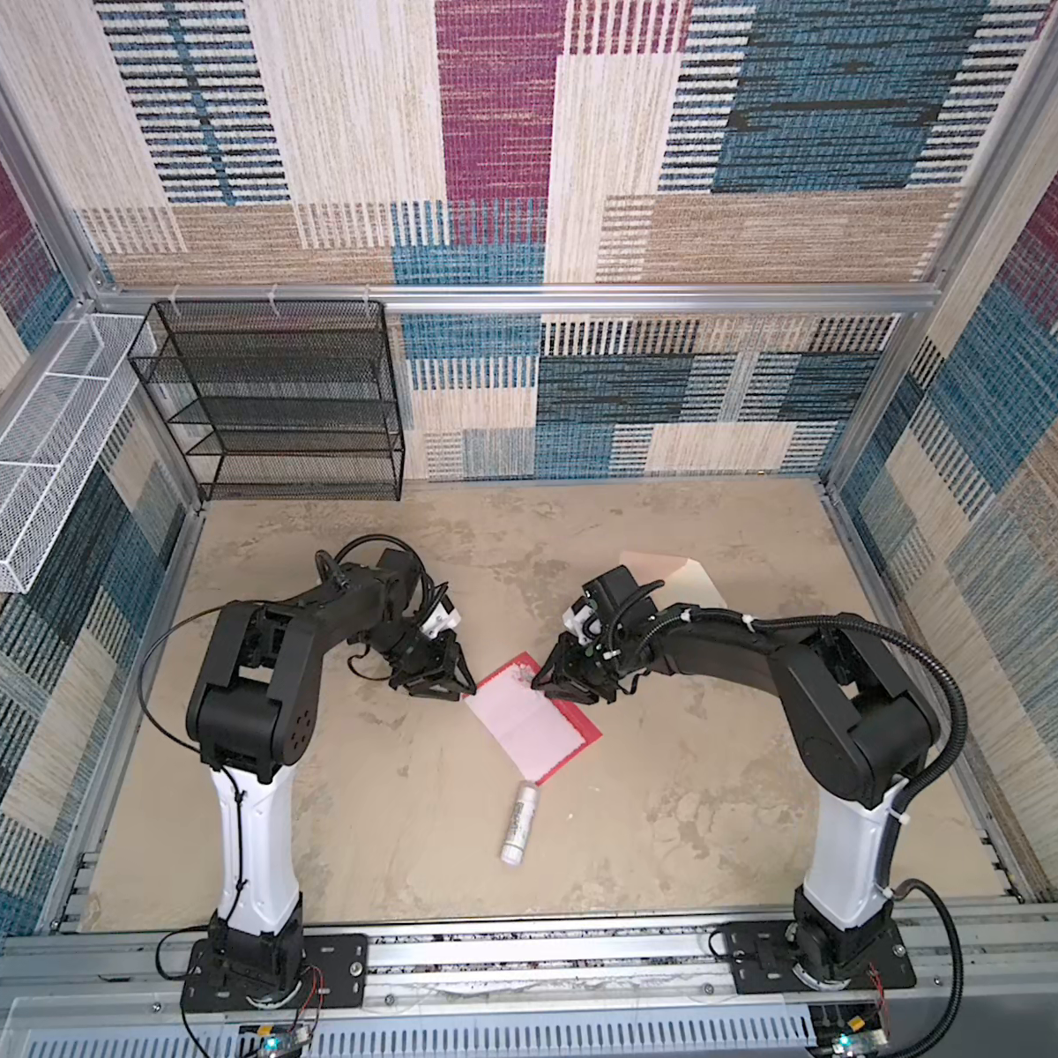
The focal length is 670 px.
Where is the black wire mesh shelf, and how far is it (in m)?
(266, 400), 1.117 m
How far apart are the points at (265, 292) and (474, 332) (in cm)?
30.7
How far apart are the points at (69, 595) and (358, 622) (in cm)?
46.6
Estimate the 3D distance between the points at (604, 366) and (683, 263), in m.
0.196
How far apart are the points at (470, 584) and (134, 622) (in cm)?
54.2
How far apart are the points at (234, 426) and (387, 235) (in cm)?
44.7
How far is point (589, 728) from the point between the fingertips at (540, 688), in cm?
8.8
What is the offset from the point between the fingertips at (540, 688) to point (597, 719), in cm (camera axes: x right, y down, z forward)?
7.7, 3.9, -2.5
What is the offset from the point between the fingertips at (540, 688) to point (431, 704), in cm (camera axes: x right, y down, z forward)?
-15.4, 2.5, 0.5
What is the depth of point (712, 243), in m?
0.923
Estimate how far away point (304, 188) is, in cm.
85.0
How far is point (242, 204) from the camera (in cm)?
86.2
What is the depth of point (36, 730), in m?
0.835
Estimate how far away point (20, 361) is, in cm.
82.4
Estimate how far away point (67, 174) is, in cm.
83.4
